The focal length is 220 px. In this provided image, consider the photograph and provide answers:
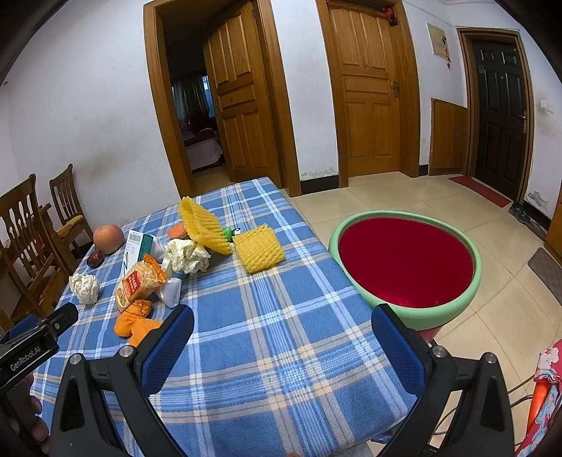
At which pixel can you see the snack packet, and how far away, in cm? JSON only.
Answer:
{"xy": [139, 283], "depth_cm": 21.7}

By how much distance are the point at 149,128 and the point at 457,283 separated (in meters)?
1.853

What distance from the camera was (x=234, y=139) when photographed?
201.0cm

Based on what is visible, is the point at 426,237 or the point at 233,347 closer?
the point at 233,347

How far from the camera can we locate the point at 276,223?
1.174 feet

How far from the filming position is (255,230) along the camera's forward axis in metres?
0.317

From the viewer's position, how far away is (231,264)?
289 millimetres

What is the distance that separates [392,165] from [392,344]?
8.021 feet

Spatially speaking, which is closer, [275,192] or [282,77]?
[275,192]

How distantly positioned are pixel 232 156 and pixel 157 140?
3.262 feet

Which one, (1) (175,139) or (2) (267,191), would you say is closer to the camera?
(2) (267,191)

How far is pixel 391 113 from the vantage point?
1.693 metres

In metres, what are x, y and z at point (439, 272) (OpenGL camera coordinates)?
(0.306, -0.056, -0.334)

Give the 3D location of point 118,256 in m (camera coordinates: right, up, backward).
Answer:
(-0.345, -0.025, -0.360)

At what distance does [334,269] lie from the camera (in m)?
0.252

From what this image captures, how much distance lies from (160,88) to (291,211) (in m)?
1.554

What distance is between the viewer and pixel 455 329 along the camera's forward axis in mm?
608

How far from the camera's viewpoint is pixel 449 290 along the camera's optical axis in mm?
298
